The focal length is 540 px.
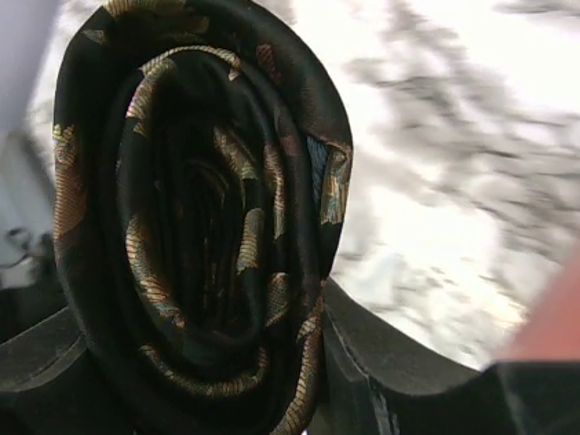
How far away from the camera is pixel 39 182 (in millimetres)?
632

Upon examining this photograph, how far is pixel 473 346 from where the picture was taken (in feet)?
0.918

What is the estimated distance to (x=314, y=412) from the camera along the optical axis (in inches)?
4.10

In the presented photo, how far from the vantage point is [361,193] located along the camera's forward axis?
32.4 centimetres

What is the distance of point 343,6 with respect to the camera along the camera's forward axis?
33.4 cm

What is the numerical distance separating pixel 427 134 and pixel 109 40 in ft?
0.718

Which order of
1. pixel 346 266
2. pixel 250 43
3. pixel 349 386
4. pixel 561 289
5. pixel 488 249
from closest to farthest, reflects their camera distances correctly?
pixel 349 386
pixel 250 43
pixel 561 289
pixel 488 249
pixel 346 266

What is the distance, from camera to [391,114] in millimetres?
311

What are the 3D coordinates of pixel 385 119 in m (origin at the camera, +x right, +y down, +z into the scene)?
(0.054, -0.057, 0.314)

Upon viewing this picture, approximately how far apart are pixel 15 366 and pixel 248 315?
0.041 meters

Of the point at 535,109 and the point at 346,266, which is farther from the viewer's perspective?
the point at 346,266

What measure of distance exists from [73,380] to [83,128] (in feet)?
0.151

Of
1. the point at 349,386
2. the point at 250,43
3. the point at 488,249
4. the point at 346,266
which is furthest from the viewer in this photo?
the point at 346,266

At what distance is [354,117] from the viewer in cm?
32.8

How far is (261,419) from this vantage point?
0.100 m

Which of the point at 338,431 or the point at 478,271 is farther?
the point at 478,271

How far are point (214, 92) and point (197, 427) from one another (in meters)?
0.064

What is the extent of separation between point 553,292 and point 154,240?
21.0 centimetres

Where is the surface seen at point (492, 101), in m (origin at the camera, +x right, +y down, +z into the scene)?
(0.099, -0.058, 0.274)

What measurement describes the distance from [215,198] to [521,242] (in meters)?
0.195

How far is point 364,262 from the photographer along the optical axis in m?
0.323

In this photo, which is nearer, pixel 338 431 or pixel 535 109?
pixel 338 431

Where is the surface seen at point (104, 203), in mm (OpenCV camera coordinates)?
(-34, -3, 97)
